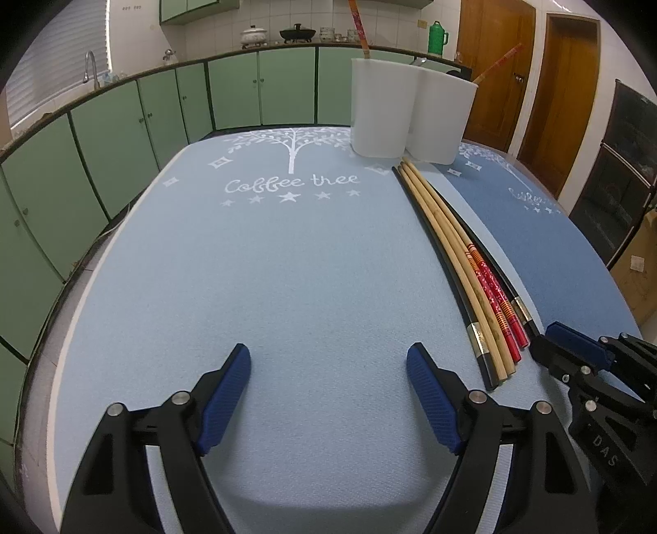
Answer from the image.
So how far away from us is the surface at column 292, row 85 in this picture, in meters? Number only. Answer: 1.524
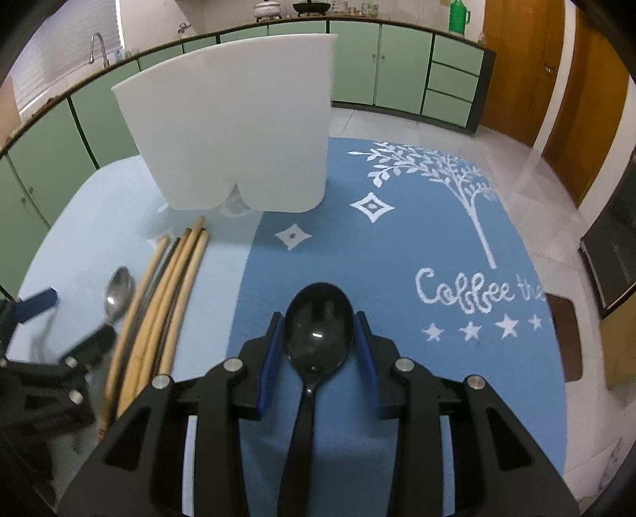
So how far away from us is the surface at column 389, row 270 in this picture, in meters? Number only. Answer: 0.145
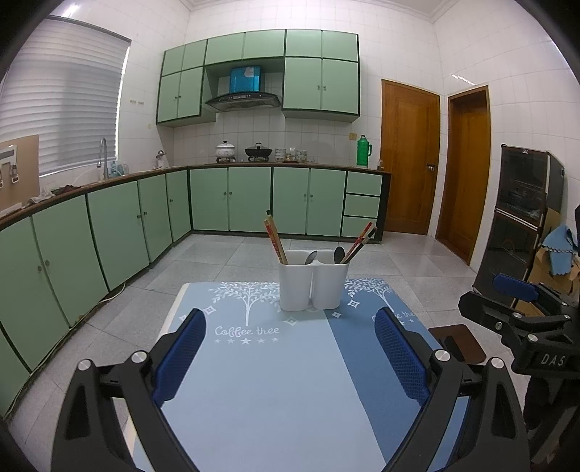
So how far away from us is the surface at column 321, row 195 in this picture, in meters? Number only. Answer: 2.148
